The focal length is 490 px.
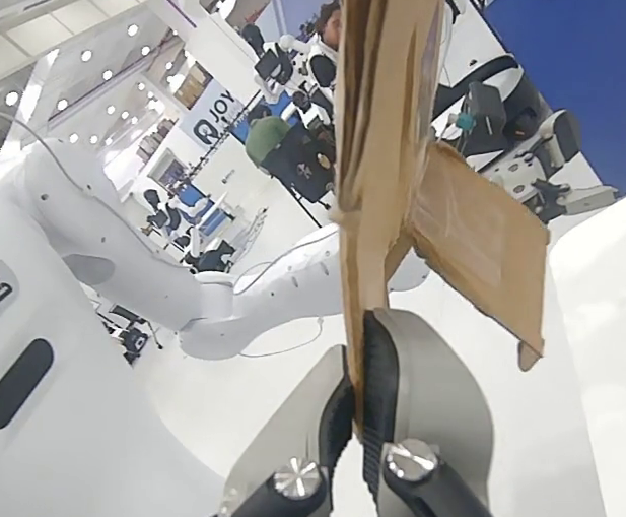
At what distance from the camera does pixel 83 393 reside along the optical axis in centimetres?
36.1

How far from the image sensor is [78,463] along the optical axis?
335 mm

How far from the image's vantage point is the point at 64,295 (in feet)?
1.23

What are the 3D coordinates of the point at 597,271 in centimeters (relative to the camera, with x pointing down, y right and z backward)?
(1.3, 38.4, -62.7)

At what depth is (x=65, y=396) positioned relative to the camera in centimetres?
34.4

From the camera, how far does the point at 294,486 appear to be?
0.255ft

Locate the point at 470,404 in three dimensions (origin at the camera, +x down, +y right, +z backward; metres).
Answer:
(0.028, 0.033, -0.093)

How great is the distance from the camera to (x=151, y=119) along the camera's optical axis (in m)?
5.83

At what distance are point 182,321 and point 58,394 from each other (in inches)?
10.39

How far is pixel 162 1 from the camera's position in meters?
5.68

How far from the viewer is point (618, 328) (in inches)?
21.34

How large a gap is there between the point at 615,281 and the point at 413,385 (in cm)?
61.6

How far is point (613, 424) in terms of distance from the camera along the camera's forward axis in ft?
1.53

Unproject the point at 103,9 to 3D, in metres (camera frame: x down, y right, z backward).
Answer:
(-2.538, -2.091, -5.409)
